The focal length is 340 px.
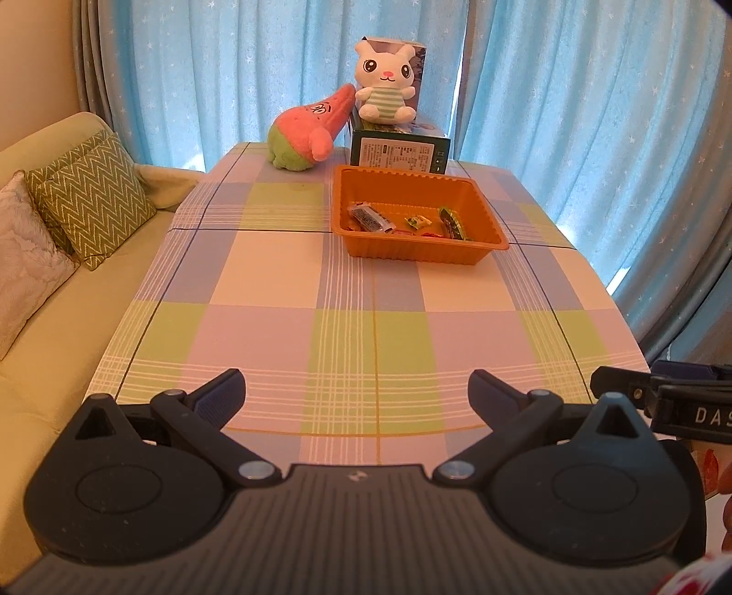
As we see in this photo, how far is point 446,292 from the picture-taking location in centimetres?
49.0

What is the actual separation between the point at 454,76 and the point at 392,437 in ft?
2.845

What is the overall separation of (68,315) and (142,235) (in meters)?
0.405

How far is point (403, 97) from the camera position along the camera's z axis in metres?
0.614

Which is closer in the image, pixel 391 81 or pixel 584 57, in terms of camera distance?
pixel 391 81

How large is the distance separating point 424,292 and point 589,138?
79.7 cm

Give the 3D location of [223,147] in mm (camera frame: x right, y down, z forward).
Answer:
(-498, -523, 1109)

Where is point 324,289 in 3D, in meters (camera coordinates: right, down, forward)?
(-0.047, -0.002, 0.470)

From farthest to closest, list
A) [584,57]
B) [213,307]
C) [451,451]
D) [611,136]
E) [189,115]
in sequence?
[189,115], [611,136], [584,57], [213,307], [451,451]

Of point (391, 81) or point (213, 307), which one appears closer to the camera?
point (213, 307)

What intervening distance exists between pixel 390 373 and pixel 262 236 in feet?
1.023

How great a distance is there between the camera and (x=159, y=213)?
1.143m

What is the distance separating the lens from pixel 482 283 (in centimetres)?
51.2

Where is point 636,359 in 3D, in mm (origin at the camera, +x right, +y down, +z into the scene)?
(454, 112, 414)

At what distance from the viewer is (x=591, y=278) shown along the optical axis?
1.819 feet

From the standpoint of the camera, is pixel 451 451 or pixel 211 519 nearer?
pixel 211 519

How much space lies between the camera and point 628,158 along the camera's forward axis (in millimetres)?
770

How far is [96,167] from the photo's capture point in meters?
0.855

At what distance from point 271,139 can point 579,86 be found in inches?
33.90

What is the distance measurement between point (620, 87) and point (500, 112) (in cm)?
41.5

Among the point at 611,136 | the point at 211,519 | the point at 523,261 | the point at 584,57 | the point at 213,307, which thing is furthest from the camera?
the point at 611,136

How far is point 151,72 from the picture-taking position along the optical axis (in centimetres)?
93.0

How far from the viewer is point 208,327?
1.313ft
